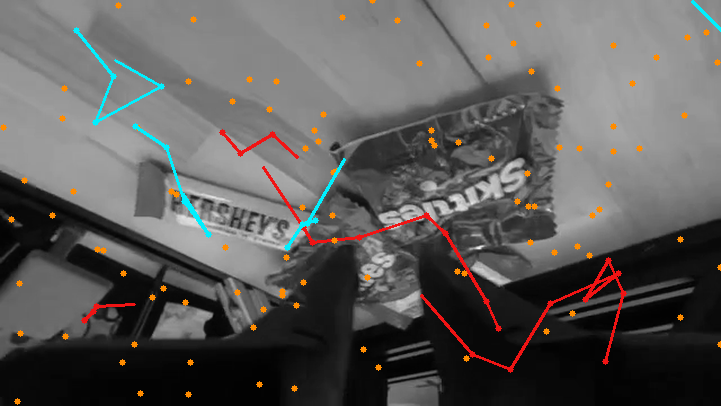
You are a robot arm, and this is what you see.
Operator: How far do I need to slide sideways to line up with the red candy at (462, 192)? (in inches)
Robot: 1.4 to the right
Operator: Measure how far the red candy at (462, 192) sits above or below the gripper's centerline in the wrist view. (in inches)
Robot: 0.2 up
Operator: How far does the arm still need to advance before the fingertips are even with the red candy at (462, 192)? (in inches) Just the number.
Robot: 2.1
